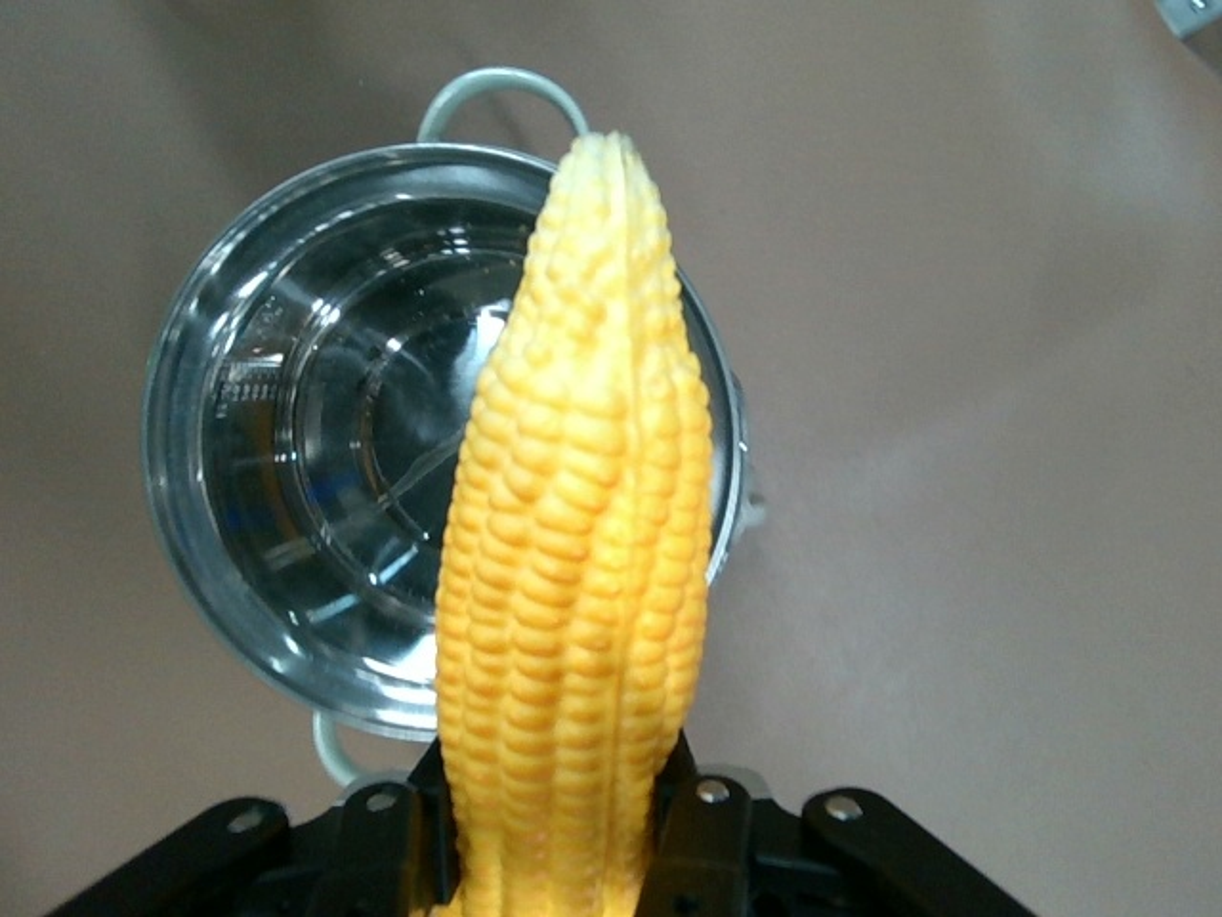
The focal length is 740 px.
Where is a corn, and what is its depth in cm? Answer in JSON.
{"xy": [575, 554], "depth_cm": 10.4}
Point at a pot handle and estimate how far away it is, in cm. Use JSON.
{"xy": [485, 81], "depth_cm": 29.4}
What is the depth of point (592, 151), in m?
0.108
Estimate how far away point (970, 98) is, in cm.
41.2
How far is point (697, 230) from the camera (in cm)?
41.7
